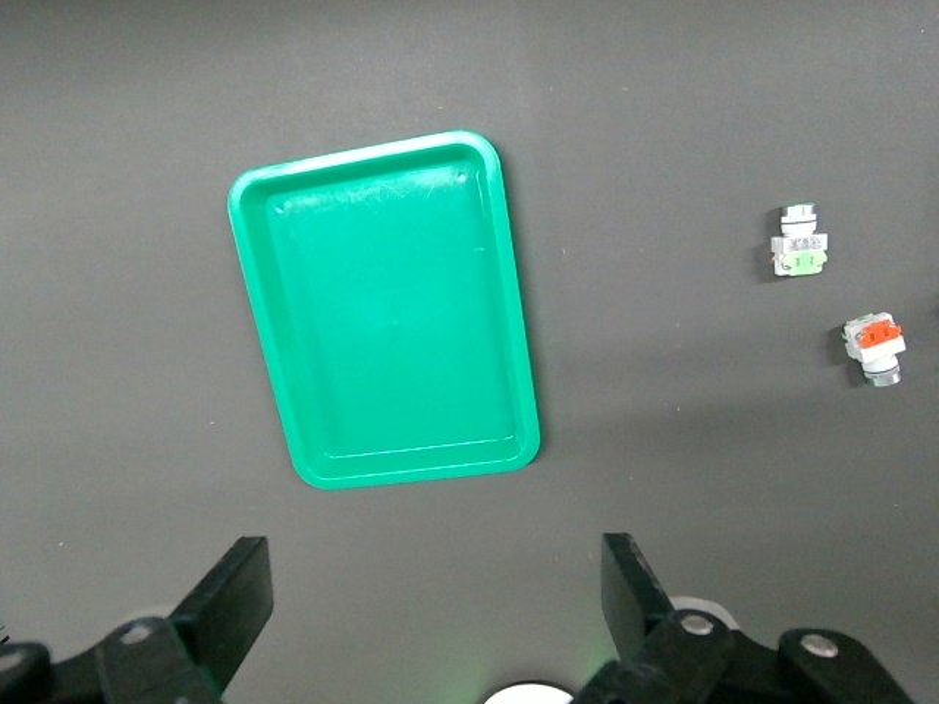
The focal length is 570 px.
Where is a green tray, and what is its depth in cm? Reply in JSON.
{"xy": [376, 255], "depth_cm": 57.0}
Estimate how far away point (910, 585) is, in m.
0.60
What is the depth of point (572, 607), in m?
0.65
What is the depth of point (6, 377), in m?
0.65
